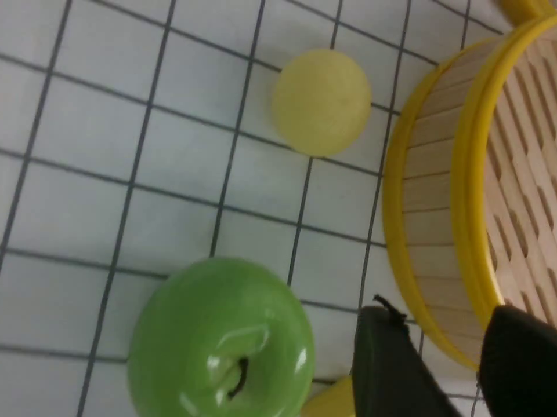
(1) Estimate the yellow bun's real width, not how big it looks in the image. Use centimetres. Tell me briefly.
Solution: Around 5.6 cm across.
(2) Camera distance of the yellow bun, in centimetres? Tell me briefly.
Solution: Maybe 27.4 cm.
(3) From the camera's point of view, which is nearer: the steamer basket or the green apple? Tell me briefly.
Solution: the green apple
